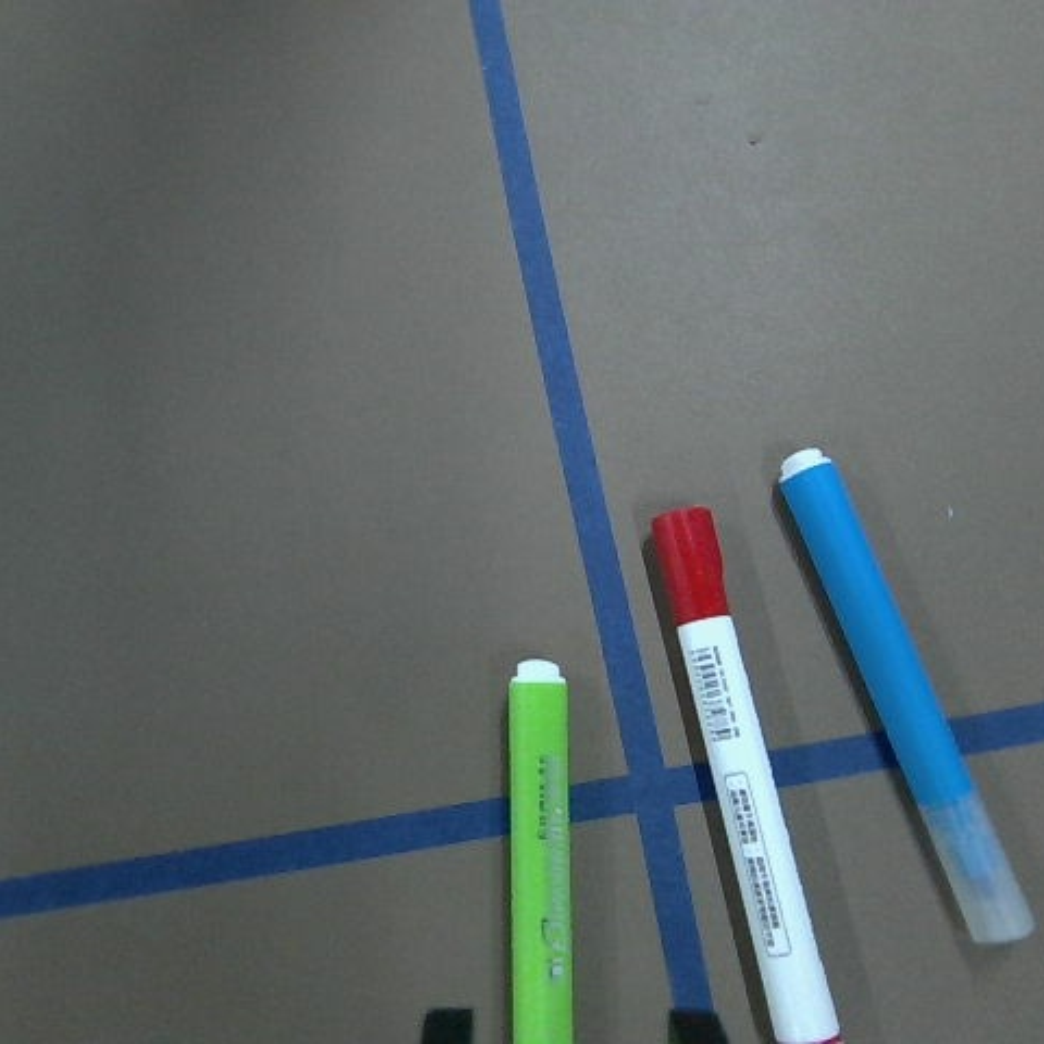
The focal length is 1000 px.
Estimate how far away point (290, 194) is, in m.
0.32
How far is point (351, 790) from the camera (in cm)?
27.4
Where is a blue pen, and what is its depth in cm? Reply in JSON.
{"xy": [988, 892], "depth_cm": 24.9}
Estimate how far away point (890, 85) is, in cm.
31.4
